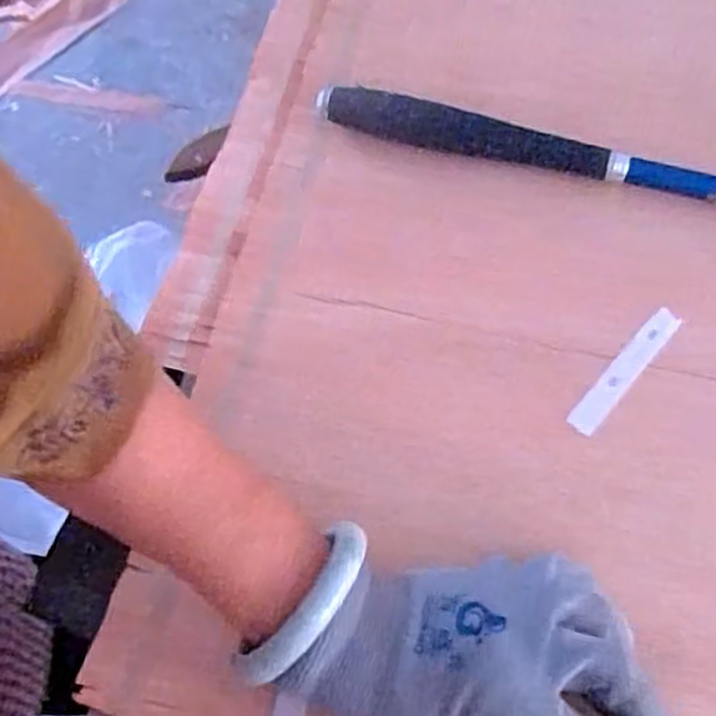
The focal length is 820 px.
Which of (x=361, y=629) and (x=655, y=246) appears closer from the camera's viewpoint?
(x=361, y=629)

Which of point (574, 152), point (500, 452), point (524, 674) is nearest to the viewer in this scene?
point (524, 674)

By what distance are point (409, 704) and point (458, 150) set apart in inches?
11.01

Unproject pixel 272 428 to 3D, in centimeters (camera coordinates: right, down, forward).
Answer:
(-3.9, 3.4, 39.3)

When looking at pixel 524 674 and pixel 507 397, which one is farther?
pixel 507 397

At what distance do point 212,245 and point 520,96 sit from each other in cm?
18.5

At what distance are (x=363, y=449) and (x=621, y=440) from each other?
0.398 ft

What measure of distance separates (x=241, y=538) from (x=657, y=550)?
7.37 inches

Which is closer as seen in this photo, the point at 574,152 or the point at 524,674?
the point at 524,674

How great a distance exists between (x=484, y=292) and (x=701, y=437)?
12.5cm

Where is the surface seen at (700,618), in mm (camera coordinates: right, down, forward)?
(151, 115, 343)

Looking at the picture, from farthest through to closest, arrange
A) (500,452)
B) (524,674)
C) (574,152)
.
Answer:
(574,152), (500,452), (524,674)

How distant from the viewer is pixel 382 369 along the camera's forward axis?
396 mm

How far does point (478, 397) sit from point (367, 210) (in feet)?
0.388

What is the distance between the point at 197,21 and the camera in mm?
1540

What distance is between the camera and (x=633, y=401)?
0.381m

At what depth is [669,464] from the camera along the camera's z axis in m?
0.368

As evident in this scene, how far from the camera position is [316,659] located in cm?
30.4

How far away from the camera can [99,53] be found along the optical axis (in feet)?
4.993

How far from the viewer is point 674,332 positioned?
39.1 centimetres

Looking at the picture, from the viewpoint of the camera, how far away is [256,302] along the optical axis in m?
0.416

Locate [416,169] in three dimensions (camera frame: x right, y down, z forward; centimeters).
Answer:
(3.3, -10.0, 44.0)

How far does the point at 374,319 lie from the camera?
1.334ft
